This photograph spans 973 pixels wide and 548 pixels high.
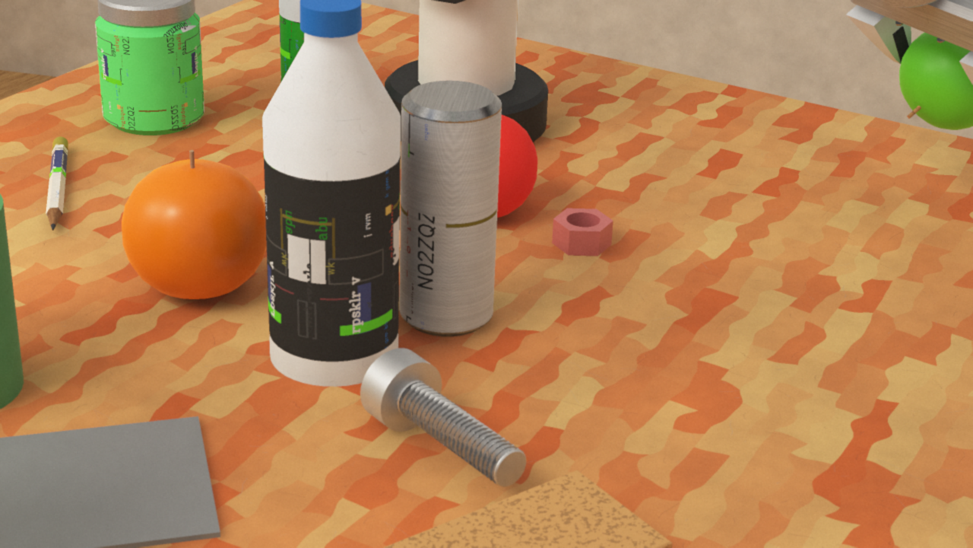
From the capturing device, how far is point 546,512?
71.8 centimetres

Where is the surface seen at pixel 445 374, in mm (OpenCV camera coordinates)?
(-22, 54, 860)

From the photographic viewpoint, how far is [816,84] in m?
3.137

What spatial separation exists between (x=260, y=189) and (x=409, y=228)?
219 millimetres

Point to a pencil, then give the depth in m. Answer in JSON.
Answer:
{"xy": [57, 180], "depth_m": 1.038}

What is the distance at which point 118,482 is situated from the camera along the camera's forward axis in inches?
29.84

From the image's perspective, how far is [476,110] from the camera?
837mm

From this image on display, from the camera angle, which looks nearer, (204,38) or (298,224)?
(298,224)

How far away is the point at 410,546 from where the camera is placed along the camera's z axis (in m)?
0.693

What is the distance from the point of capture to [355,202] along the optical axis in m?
0.800

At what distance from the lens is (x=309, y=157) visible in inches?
30.94

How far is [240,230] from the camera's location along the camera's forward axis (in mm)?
890

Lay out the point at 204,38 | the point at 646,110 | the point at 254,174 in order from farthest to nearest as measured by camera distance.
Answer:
the point at 204,38
the point at 646,110
the point at 254,174

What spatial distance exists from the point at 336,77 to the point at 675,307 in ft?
0.867

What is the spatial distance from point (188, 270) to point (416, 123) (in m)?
0.155

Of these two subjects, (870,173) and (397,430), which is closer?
(397,430)

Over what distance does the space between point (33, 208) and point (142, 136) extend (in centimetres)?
13.0

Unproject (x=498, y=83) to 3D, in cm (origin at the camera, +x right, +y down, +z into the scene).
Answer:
(0.8, -13.3, 112.4)

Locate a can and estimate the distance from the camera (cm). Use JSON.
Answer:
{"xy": [448, 206], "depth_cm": 85.4}
